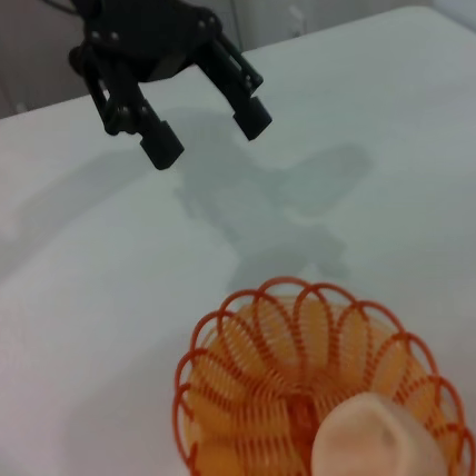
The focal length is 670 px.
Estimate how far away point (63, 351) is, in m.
0.443
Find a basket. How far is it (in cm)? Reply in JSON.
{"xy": [260, 377], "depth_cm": 36.7}
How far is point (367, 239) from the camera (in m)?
0.505
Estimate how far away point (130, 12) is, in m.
0.352
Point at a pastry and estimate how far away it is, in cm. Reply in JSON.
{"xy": [379, 444], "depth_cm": 29.2}
